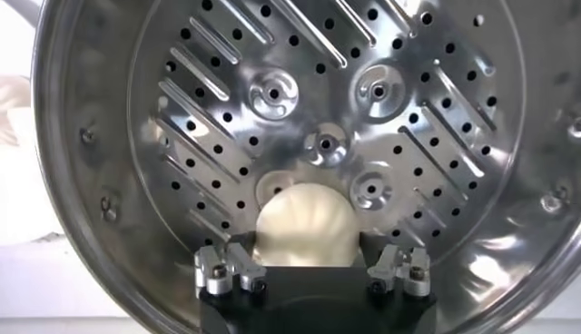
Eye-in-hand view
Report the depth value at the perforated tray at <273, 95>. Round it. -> Its depth is about 8 inches.
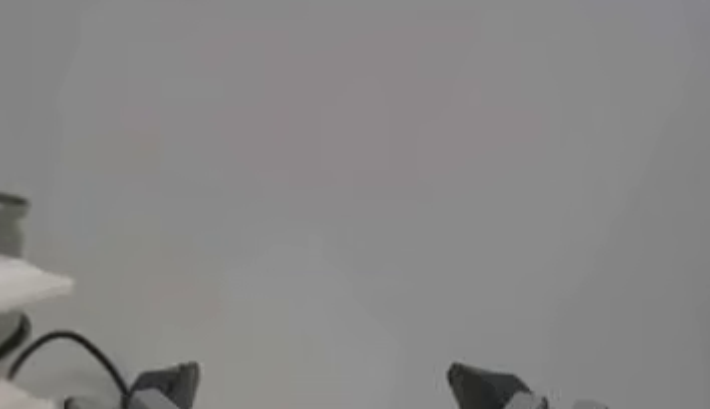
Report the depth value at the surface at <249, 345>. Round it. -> Its depth is about 23 inches.
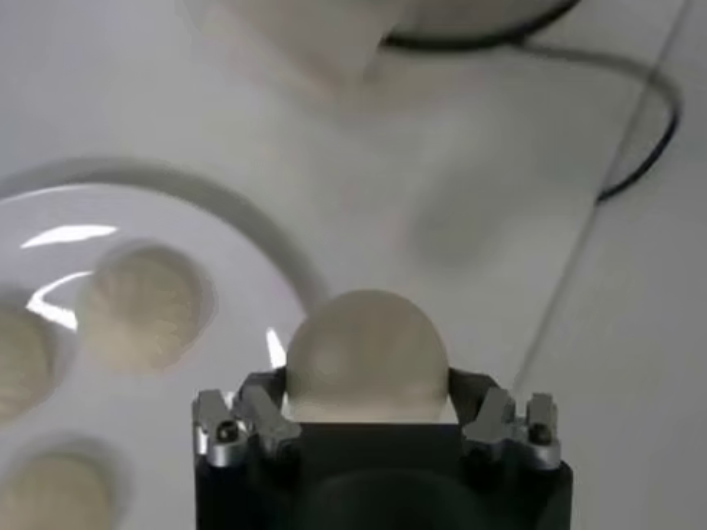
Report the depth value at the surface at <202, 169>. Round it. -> Its depth is about 15 inches.
